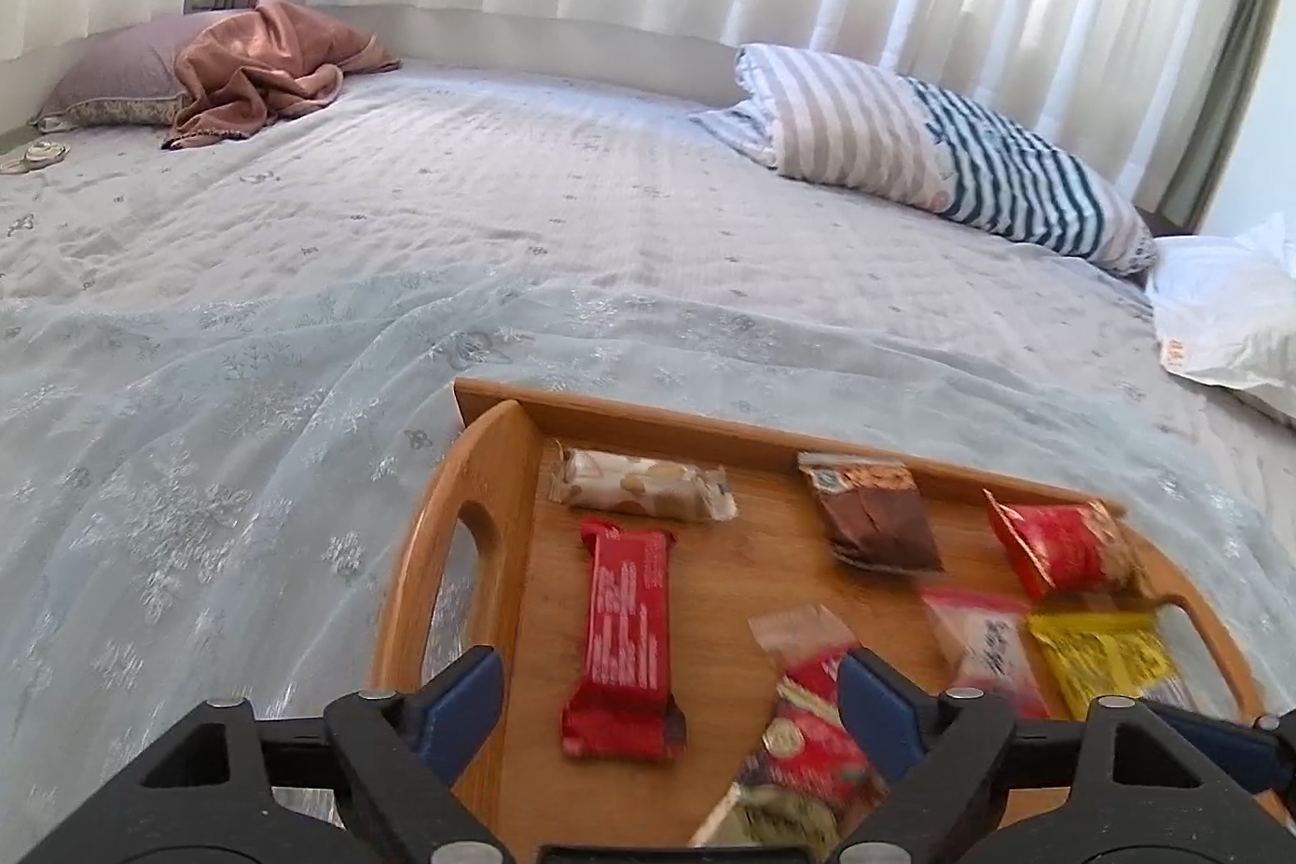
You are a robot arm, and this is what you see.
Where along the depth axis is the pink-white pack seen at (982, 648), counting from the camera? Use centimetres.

23.2

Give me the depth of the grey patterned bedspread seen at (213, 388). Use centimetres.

25.9

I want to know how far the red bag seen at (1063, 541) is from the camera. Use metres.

0.289

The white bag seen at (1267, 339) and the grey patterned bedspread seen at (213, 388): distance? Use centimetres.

114.8

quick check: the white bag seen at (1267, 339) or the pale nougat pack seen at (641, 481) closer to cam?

pale nougat pack

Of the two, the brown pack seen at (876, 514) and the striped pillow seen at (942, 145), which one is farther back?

striped pillow

